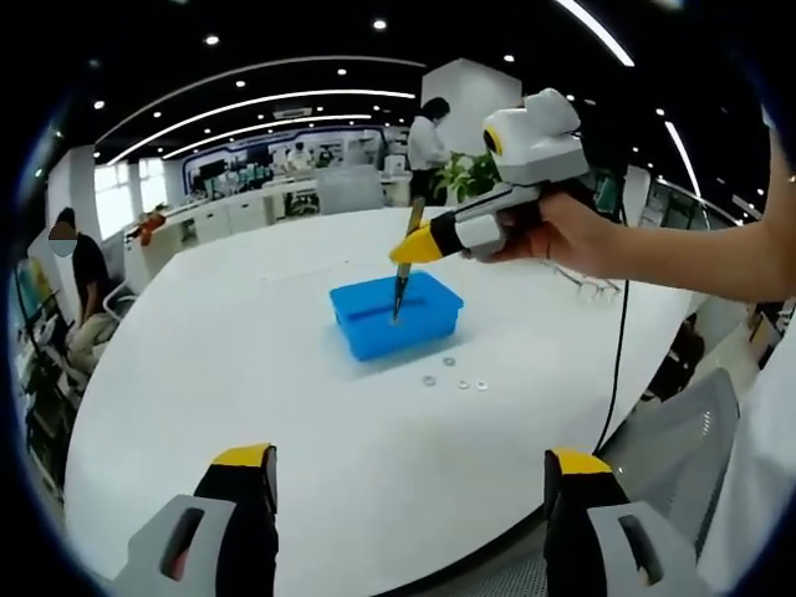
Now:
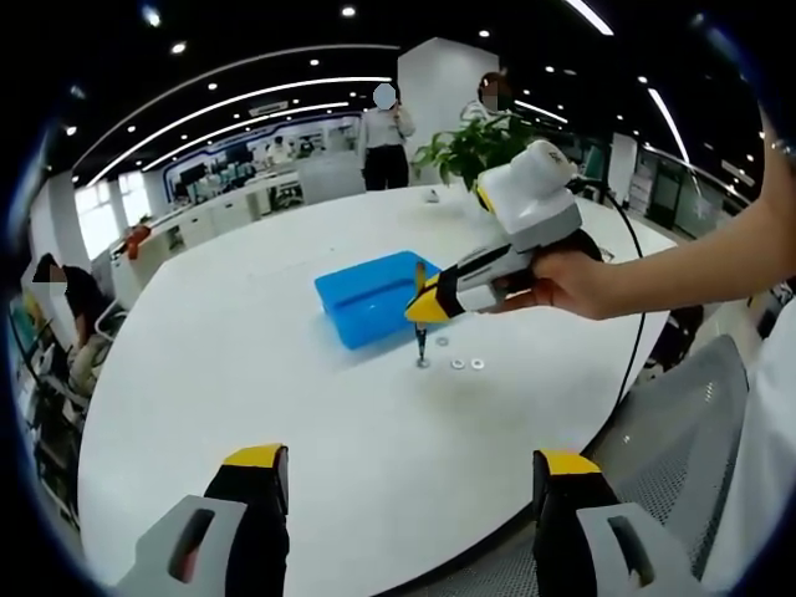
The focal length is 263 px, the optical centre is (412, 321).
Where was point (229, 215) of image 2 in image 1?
[244, 215]
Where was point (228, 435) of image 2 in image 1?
[230, 432]
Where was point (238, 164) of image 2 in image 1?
[257, 165]
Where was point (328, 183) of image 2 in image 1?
[345, 194]
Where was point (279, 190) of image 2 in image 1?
[295, 196]
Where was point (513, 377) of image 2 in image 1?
[514, 400]
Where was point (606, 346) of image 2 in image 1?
[606, 376]
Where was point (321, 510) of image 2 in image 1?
[319, 513]
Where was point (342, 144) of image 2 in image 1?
[361, 157]
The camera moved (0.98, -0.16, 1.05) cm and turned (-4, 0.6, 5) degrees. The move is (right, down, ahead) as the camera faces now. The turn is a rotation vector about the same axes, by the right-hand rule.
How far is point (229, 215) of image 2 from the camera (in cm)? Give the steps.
Same point in image 1: (244, 215)
Lens distortion: too large to triangulate
Estimated depth ≈ 191.1 cm
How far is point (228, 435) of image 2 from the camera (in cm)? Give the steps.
Same point in image 1: (230, 432)
Lens distortion: too large to triangulate
Estimated depth ≈ 22.2 cm
